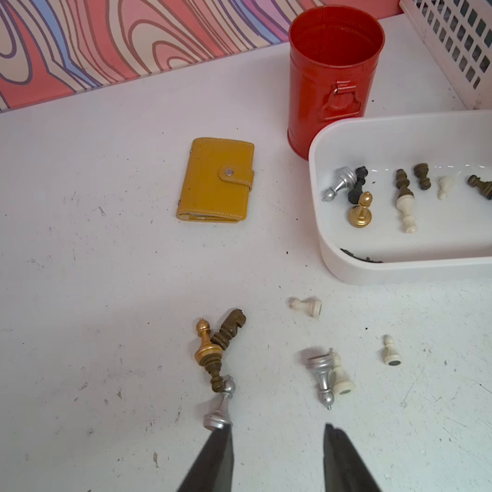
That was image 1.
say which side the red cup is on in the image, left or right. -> Right.
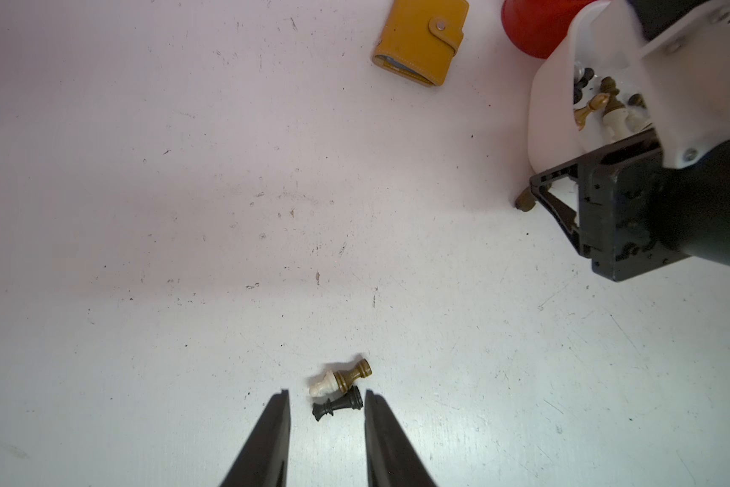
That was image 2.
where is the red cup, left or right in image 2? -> Right.
